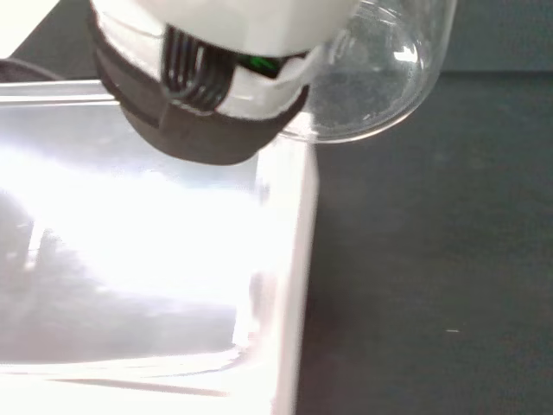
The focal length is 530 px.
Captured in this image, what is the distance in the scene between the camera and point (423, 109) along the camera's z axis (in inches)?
14.11

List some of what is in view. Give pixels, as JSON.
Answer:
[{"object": "shiny pan", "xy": [129, 260]}]
